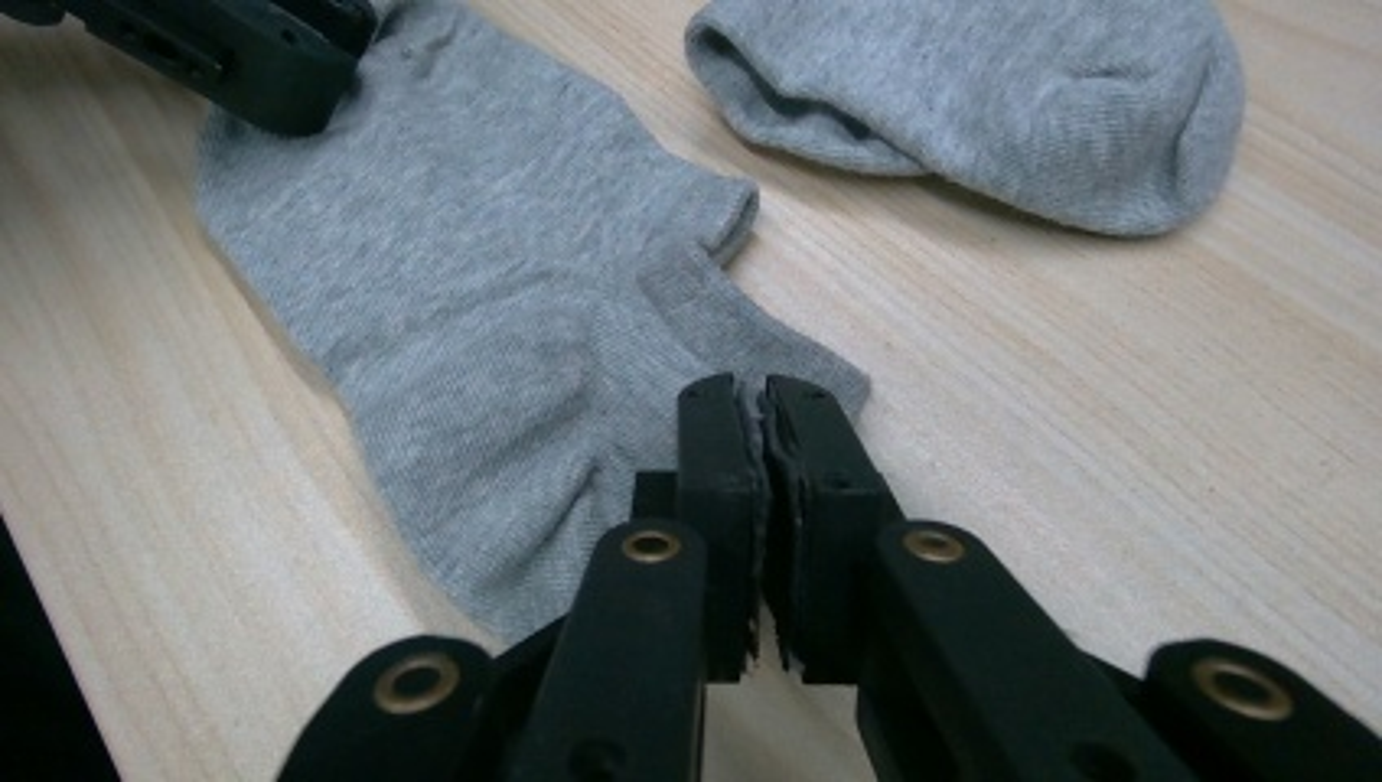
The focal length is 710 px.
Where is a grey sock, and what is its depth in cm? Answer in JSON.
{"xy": [1064, 102], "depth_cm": 12.0}
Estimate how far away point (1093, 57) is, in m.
0.122
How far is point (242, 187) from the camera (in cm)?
14.2
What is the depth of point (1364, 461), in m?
0.111
